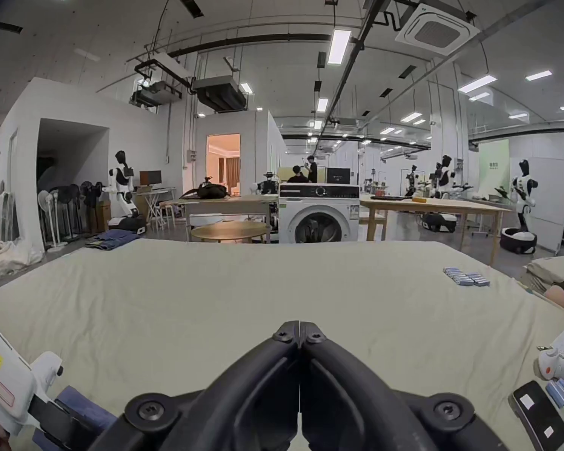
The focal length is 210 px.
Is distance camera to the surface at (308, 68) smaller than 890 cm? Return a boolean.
true

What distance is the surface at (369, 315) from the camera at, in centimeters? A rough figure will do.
42 cm

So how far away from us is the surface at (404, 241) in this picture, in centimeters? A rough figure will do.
101 cm

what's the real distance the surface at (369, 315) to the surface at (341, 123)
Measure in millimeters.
8588 mm

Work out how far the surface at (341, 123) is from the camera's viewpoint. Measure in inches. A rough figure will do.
299 in

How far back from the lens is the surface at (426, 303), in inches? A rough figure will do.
17 in

